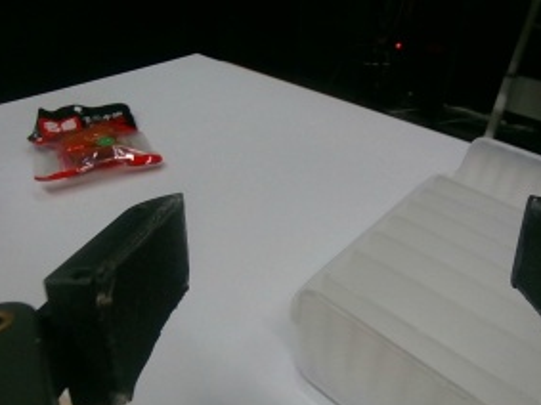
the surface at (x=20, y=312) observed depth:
6.6 cm
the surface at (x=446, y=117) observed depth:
204.5 cm
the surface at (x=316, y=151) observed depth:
49.0 cm
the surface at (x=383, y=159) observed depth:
47.9 cm
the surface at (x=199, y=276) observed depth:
32.8 cm
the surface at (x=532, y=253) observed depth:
8.5 cm
